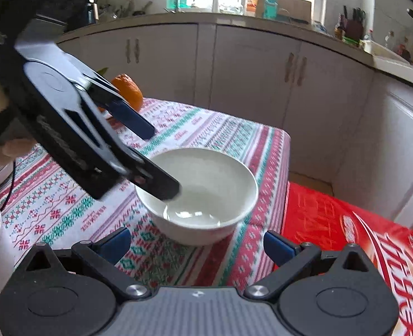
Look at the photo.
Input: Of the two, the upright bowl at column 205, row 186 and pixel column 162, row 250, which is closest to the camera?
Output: pixel column 162, row 250
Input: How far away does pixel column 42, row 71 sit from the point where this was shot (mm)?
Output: 73 mm
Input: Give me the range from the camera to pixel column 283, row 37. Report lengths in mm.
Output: 721 mm
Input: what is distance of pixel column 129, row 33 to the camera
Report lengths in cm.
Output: 89.5 cm
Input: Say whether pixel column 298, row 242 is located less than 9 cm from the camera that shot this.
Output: no
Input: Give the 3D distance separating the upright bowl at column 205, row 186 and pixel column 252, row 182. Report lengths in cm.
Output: 6.0 cm
